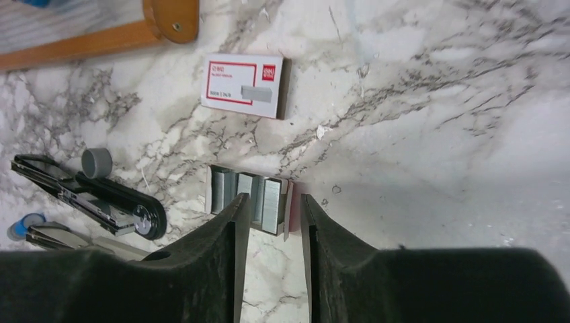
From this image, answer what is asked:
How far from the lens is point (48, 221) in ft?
1.333

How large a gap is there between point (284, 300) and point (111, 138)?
0.244 m

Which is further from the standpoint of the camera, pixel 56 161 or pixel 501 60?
pixel 56 161

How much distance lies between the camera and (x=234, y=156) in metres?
0.222

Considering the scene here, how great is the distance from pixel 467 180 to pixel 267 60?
0.439 ft

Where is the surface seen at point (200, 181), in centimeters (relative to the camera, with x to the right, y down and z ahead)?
(-7.2, 1.5, 24.5)

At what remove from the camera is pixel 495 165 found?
13.9cm

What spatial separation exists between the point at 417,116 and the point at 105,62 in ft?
1.007

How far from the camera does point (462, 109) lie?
14.3cm

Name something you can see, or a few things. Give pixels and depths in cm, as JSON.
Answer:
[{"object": "staples", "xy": [246, 182], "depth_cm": 20.5}, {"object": "box", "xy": [242, 84], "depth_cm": 19.9}, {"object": "cap", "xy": [97, 161], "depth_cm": 30.1}, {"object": "stapler", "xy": [101, 198], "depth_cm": 30.0}]

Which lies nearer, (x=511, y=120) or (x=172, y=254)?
(x=172, y=254)

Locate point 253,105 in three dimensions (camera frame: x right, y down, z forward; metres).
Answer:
(-0.022, -0.039, 0.195)

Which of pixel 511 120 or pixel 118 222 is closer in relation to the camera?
pixel 511 120

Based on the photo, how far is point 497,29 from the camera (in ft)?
0.437

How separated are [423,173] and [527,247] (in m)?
0.056

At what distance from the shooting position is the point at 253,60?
0.632ft

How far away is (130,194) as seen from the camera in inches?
11.41

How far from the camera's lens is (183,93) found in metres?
0.244
